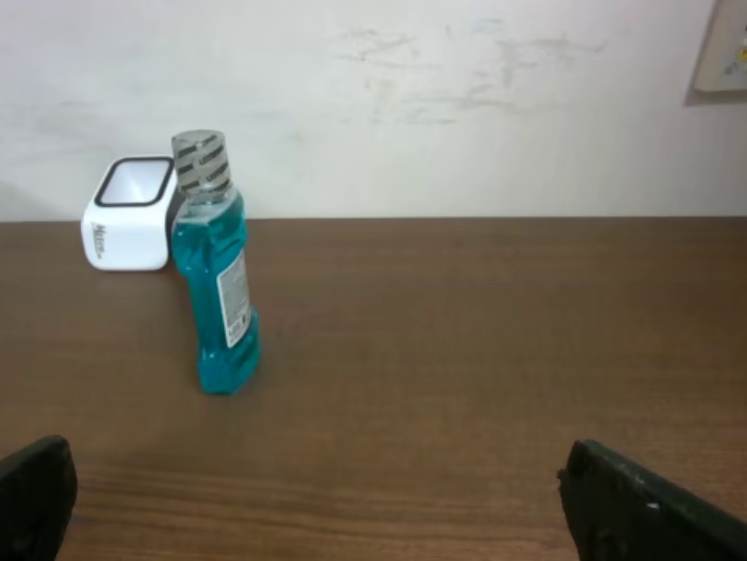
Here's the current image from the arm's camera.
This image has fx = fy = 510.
Along the camera's viewing axis, the blue bottle seen at column 207, row 231 is 30 cm out.
The blue bottle seen at column 207, row 231 lies to the gripper's left.
